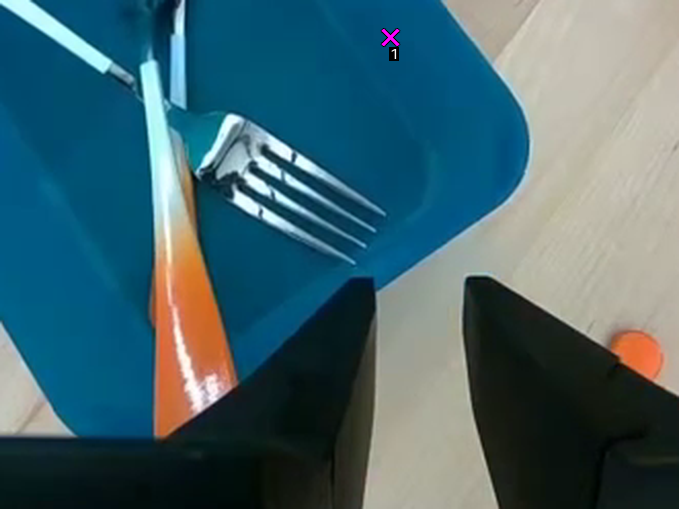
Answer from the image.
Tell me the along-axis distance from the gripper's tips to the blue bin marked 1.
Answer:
11.3 cm
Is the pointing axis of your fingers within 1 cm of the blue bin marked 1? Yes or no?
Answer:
no
